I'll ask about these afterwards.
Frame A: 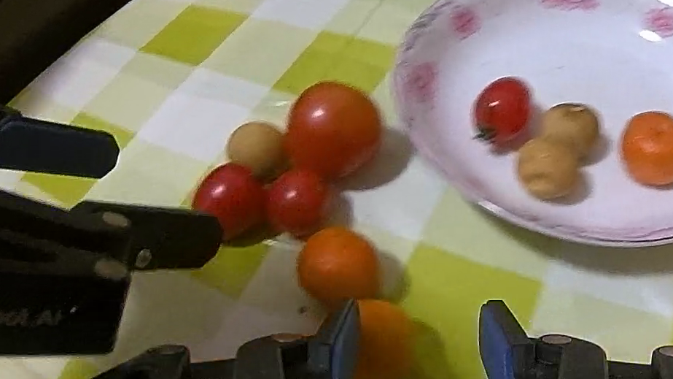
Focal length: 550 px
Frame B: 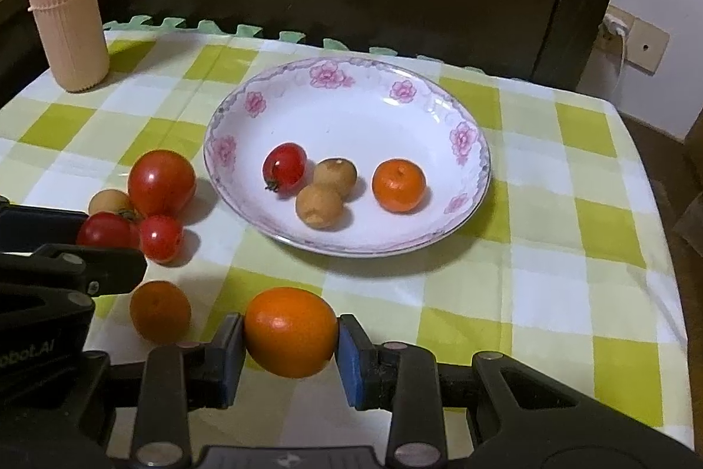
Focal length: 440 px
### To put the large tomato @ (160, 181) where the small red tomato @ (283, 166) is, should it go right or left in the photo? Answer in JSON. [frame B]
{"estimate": "right"}

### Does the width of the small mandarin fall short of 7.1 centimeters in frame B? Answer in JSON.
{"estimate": true}

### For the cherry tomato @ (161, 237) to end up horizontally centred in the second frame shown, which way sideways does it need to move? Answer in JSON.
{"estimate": "right"}

